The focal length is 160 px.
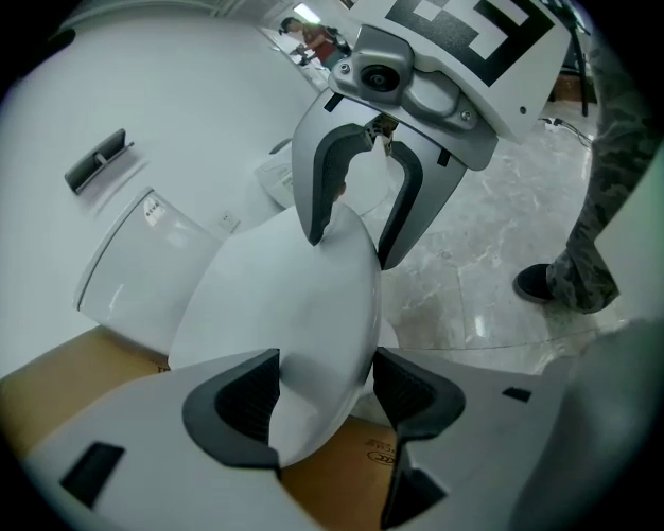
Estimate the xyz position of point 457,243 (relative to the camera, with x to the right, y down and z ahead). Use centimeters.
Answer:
(44.6, -8.1, 48.3)

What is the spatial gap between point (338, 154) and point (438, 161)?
6.6 cm

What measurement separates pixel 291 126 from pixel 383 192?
1081 mm

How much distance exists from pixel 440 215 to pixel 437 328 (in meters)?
0.448

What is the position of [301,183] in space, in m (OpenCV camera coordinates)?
(-0.022, -0.059, 0.107)

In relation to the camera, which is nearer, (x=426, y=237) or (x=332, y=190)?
(x=332, y=190)

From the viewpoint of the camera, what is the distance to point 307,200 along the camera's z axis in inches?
4.45

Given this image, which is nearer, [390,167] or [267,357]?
[267,357]

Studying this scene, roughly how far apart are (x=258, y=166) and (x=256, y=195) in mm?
169

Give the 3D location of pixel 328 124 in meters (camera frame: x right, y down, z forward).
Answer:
(-0.002, -0.082, 0.076)

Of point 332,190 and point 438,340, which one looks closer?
point 332,190

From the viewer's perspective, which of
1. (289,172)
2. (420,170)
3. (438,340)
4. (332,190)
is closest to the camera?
(420,170)

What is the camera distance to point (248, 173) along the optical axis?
0.793 metres

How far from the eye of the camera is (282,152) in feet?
2.002

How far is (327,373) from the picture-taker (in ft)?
0.273

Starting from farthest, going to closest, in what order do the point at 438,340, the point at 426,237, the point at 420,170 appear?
the point at 426,237, the point at 438,340, the point at 420,170

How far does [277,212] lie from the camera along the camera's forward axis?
0.938 m

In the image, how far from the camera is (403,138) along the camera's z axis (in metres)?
0.070

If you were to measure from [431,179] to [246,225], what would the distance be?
86.9cm

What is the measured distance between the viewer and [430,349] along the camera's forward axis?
0.388m

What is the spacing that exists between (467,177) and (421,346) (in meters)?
0.786

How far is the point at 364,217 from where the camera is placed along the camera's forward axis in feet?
2.784

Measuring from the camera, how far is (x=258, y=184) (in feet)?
2.758
